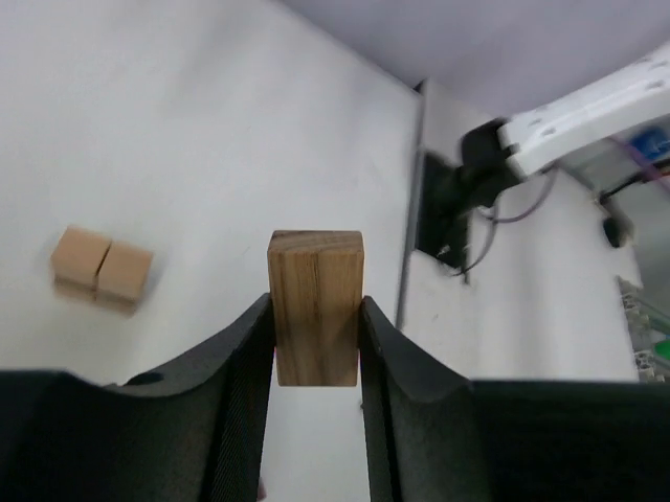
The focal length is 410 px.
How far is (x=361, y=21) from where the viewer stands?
26.85 inches

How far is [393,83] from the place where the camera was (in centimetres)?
75.4

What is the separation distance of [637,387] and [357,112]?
2.192 feet

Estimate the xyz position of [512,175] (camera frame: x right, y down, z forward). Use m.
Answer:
(0.222, -0.098, 0.507)

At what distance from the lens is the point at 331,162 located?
1.892ft

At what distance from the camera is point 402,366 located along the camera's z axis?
83 mm

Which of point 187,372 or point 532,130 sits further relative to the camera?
point 532,130

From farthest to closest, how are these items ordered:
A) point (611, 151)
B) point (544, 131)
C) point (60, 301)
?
point (611, 151), point (544, 131), point (60, 301)

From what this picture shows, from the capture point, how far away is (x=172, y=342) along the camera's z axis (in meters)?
0.369

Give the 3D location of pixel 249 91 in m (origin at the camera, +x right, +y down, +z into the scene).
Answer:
(-0.114, -0.221, 0.555)

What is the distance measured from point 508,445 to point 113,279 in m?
0.316

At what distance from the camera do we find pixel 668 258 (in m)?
1.154

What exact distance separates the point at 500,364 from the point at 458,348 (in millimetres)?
85

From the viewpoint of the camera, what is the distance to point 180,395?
6.0cm

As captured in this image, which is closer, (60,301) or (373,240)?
(60,301)

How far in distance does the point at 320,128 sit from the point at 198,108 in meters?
0.177

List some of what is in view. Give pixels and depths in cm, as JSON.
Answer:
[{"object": "tan block", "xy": [315, 306], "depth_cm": 13.8}]

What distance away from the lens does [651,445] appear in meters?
0.031
